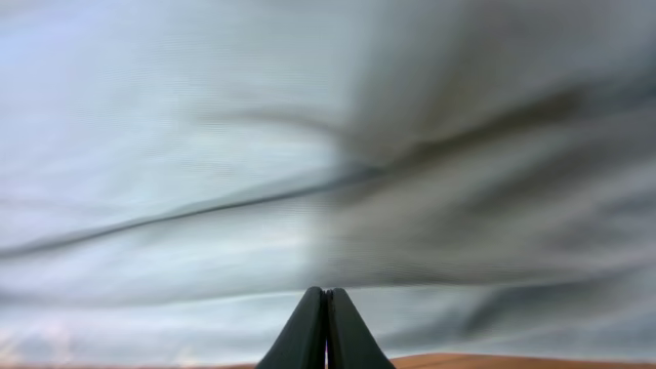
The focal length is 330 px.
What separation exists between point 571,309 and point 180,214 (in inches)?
6.89

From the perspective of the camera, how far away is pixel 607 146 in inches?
4.00

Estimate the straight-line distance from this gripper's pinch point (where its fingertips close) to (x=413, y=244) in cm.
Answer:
5.5

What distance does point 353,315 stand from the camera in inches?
2.89

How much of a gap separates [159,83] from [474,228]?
137 mm

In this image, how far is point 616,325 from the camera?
0.419 feet

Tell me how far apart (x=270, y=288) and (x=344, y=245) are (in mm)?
52

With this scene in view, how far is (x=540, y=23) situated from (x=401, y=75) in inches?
1.60

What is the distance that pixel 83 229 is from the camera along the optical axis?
0.191 m

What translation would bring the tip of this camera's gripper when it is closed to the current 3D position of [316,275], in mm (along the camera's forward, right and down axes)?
(62, -4, 8)

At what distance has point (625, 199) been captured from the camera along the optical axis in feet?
0.350

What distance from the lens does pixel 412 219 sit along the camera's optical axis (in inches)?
5.15

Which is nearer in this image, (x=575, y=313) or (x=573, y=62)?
(x=573, y=62)

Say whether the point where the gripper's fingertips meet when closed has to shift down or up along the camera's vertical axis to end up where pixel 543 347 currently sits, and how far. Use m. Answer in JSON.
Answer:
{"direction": "down", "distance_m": 0.036}

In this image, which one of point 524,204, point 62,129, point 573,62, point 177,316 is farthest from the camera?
point 177,316

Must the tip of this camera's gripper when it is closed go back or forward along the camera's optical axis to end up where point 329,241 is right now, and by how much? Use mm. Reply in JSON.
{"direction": "forward", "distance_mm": 51}

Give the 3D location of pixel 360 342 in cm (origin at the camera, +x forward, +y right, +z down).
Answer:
(6.2, 0.7, 3.0)

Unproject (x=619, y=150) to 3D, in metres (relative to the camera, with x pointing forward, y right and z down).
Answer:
(0.101, 0.090, -0.010)

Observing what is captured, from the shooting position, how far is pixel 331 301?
81mm

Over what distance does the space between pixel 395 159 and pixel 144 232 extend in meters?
0.139

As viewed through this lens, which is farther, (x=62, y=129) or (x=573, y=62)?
(x=62, y=129)

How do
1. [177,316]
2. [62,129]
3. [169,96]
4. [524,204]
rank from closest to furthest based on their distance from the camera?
[524,204] < [169,96] < [62,129] < [177,316]

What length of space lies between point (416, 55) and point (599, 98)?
0.055 metres

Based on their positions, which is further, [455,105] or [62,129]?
[62,129]

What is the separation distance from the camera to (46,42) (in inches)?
5.61

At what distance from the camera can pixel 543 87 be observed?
0.099m

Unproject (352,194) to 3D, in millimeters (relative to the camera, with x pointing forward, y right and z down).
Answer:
(133, 11, 4)
